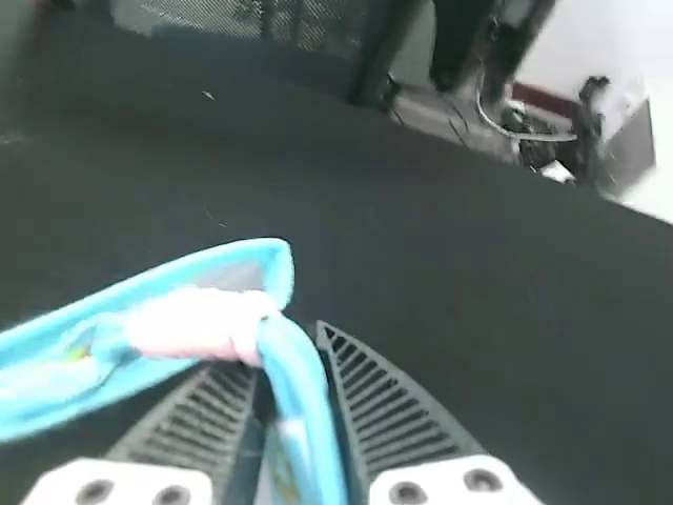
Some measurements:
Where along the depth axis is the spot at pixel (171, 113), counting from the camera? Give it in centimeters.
45.1 centimeters.
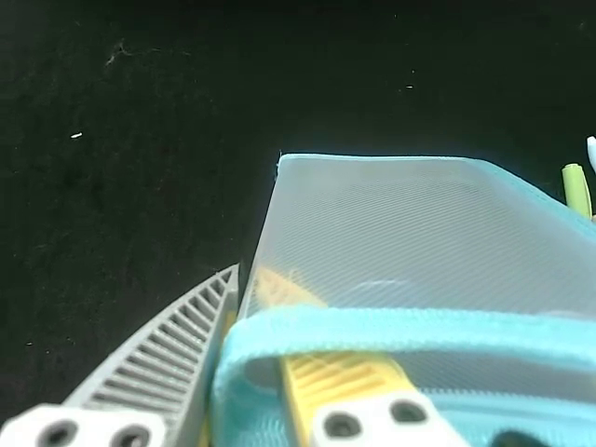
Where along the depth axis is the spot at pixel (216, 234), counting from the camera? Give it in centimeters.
26.3 centimeters.
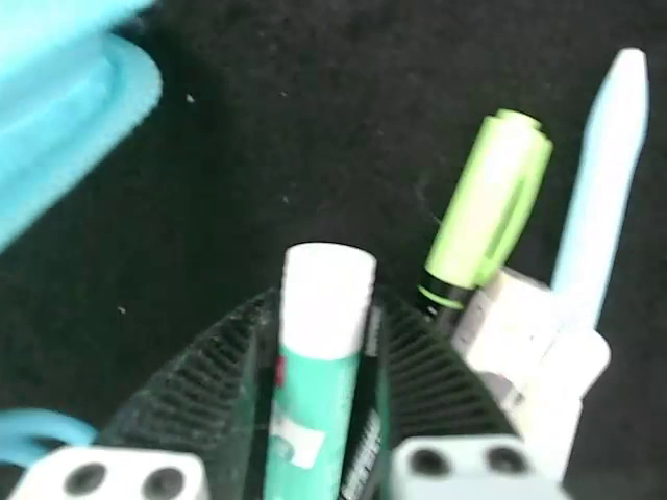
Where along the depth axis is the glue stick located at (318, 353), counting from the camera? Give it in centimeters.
11.6 centimeters.
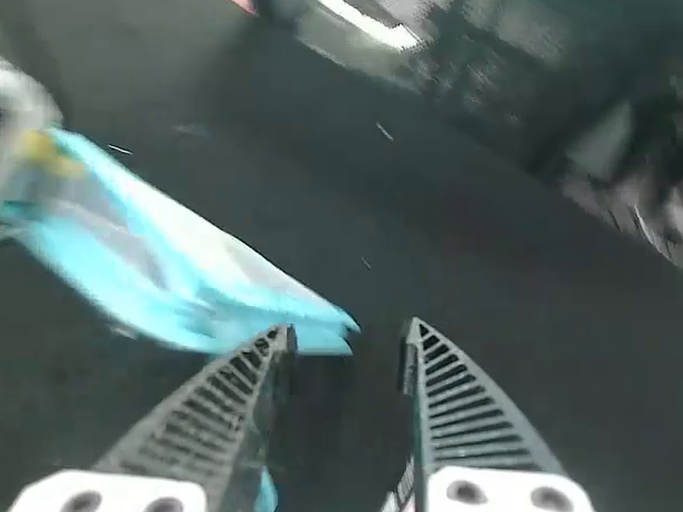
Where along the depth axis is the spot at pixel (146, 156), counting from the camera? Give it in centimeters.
39.2 centimeters.
